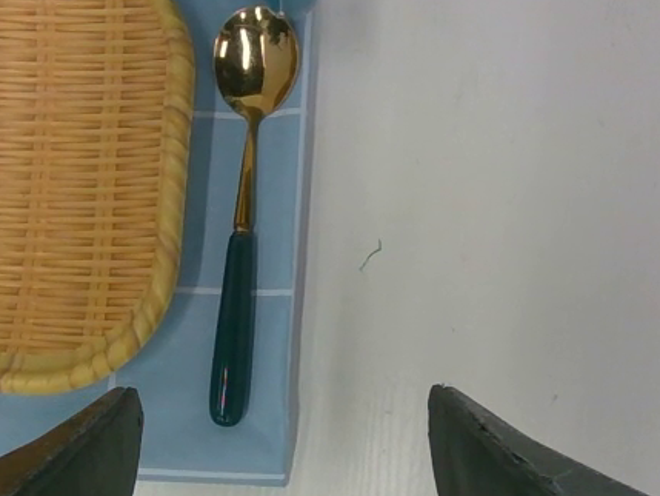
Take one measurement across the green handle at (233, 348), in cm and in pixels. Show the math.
True size ≈ 8.6 cm
Edges: (227, 426), (243, 231)
Apparent size = √((243 − 227)² + (426 − 231)²) = 196 px
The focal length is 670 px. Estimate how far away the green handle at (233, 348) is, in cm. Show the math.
Depth = focal length × true size ÷ apparent size = 670 × 8.6 ÷ 196 = 29.4 cm
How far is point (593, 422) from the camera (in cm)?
30.1
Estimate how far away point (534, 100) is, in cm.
30.9
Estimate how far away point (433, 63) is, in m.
0.31
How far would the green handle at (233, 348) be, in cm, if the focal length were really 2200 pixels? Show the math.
Depth = focal length × true size ÷ apparent size = 2200 × 8.6 ÷ 196 = 96.5 cm
